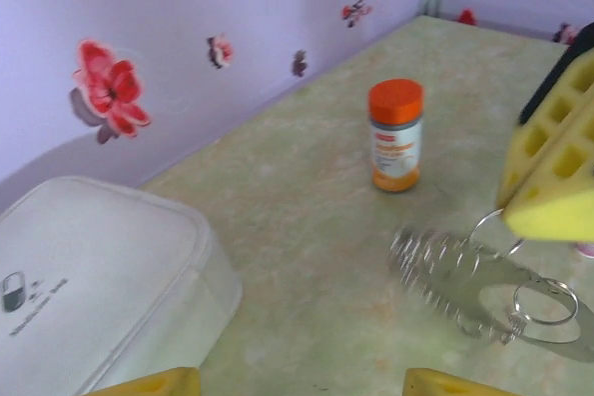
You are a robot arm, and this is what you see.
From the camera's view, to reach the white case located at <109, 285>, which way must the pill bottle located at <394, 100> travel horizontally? left
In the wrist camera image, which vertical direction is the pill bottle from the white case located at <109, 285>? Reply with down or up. up
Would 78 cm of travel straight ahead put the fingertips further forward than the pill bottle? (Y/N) Y
